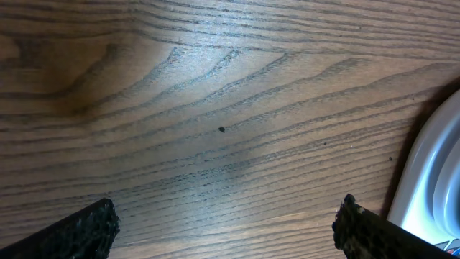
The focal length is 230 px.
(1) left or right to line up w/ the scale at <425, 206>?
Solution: right
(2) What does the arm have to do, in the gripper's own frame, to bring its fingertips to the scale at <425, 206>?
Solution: 16.5 cm to the right / 7.1 cm down / 7.6 cm forward
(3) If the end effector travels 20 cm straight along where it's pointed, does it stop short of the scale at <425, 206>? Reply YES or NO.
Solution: NO
